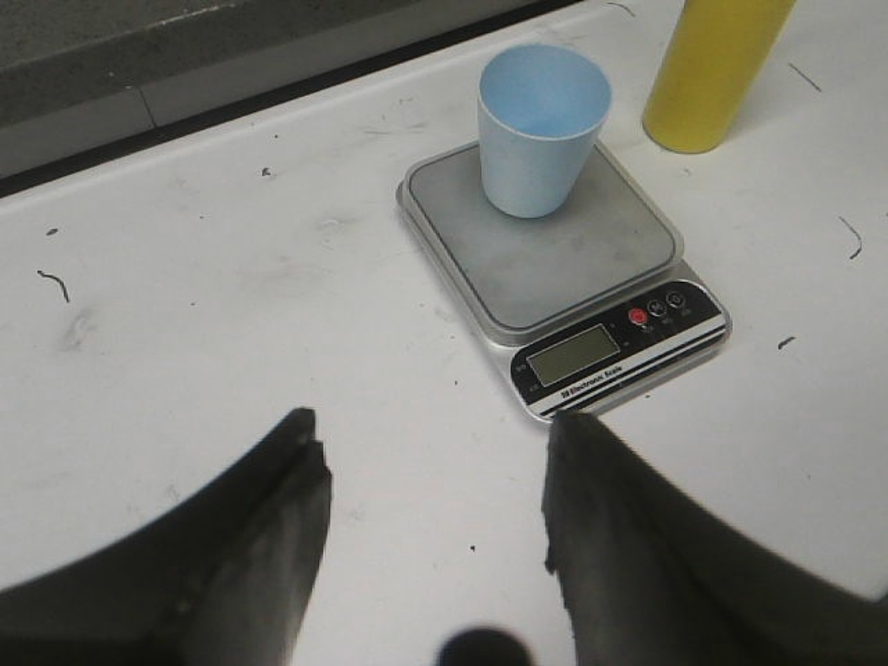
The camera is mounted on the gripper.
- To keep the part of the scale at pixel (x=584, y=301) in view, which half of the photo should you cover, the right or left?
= left
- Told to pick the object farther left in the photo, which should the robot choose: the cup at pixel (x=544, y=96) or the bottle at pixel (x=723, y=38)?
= the cup
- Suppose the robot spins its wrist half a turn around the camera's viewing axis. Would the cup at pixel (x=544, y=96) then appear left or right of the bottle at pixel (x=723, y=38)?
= right
